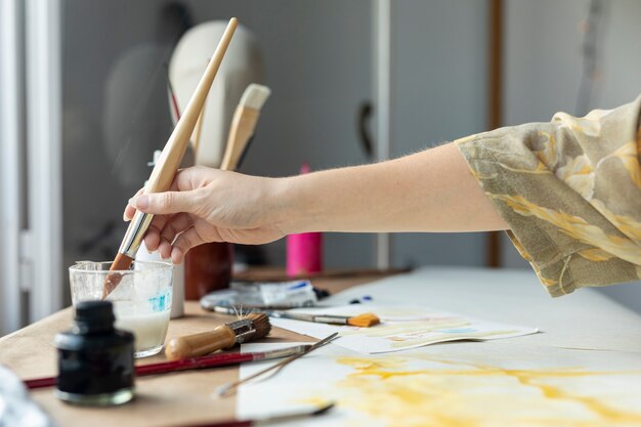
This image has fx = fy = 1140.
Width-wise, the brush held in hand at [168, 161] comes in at 1.9 centimeters.
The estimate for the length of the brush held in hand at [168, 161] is 27.7 centimeters.
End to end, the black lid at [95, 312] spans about 2.8 centimeters.
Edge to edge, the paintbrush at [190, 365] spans 0.8 centimeters.
